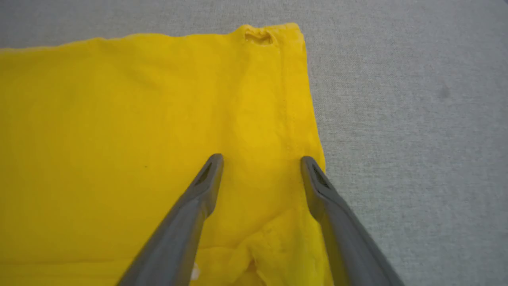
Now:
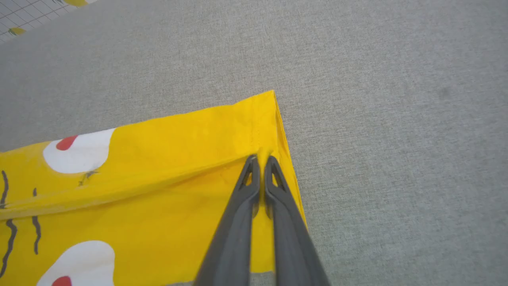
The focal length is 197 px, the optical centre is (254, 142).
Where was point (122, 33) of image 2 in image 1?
[97, 14]
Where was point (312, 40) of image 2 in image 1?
[375, 102]
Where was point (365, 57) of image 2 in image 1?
[442, 146]
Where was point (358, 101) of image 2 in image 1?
[433, 215]
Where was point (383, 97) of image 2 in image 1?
[463, 213]
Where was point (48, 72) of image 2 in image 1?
out of view
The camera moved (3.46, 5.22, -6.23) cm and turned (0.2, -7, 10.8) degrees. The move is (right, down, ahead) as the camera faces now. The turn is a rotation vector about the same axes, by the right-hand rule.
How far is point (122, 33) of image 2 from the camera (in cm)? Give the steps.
Same point in image 1: (97, 14)
Lens distortion: too large to triangulate
Depth ≈ 23.5 cm
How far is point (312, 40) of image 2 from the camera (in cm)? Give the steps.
Same point in image 1: (375, 102)
Lens distortion: small
Without the rotation = (375, 102) rotated by (-0.2, 7, -10.8) degrees = (400, 73)
Parallax in x = 400 - 312 = 88 px
Pixels from centre = 400 - 254 = 146 px
Depth = (focal length · move right - pixels from centre · move ahead) / parallax = (197 · 3.46 - 146 · (-6.23)) / 88 = (681.62 - (-909.58)) / 88 = 1591.2 / 88 = 18.1 cm
